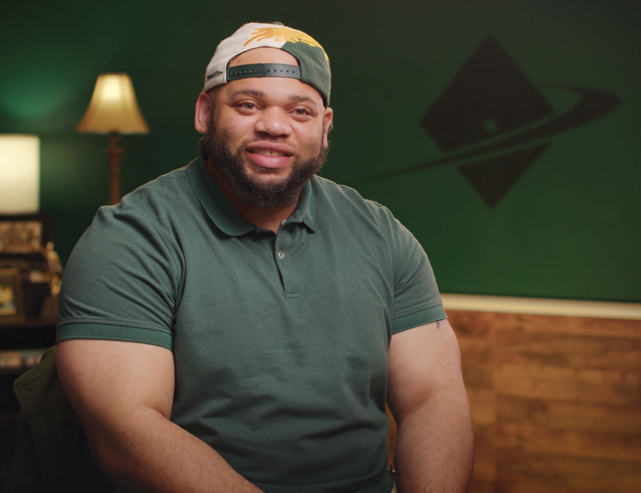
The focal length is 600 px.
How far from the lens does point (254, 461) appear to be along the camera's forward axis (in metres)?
1.19

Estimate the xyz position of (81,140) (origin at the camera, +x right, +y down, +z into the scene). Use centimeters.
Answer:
(-136, -60, 343)

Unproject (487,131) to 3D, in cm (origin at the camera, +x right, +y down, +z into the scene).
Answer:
(75, -52, 273)

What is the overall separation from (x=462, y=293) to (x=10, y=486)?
2.08 m

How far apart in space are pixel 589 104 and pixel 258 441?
83.9 inches

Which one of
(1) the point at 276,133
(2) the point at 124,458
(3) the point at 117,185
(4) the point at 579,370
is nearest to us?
(2) the point at 124,458

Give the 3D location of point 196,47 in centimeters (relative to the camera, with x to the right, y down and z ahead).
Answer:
(-65, -105, 318)

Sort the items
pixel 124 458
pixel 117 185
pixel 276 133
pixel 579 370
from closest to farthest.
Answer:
pixel 124 458, pixel 276 133, pixel 579 370, pixel 117 185

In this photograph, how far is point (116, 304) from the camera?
1.11 metres

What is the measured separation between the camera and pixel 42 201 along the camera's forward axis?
3521 millimetres

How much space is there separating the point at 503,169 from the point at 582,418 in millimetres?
1094

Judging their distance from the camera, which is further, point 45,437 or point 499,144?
point 499,144

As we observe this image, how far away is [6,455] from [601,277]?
257 cm

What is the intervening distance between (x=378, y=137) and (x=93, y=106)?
1.43m

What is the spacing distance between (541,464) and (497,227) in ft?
3.34

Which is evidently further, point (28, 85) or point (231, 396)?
point (28, 85)

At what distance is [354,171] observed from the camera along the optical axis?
2959mm

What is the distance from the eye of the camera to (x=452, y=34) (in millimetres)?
2746

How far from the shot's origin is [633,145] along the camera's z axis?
8.37 ft

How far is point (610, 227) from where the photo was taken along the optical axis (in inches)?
102

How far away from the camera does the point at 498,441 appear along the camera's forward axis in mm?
2367

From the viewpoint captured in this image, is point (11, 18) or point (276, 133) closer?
point (276, 133)

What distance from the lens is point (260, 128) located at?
1331 millimetres
